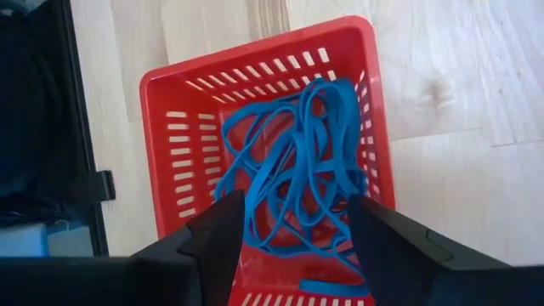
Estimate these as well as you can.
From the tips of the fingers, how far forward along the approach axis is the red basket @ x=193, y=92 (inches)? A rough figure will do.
2 inches

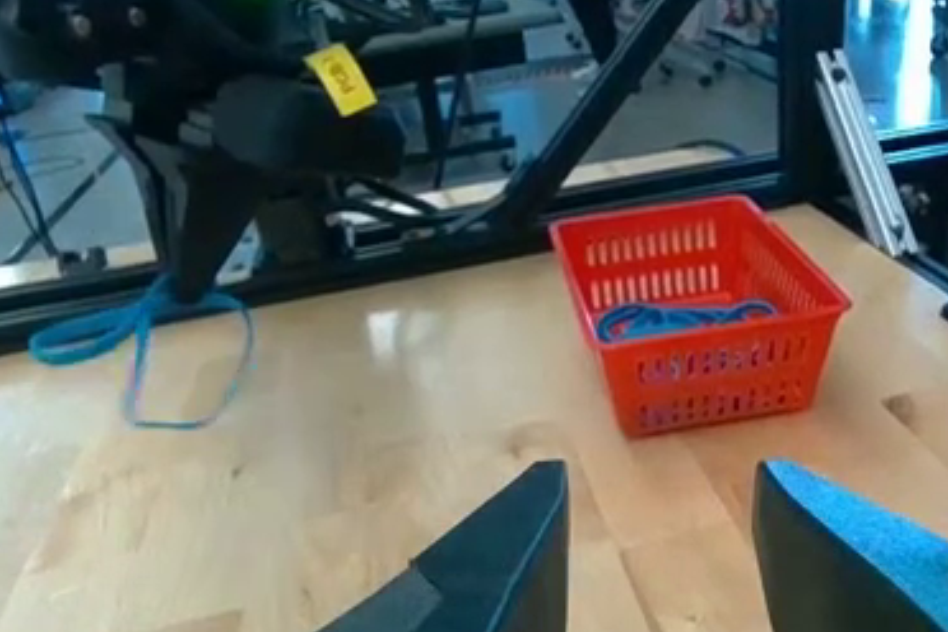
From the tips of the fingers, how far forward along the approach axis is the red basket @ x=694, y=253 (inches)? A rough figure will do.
15 inches

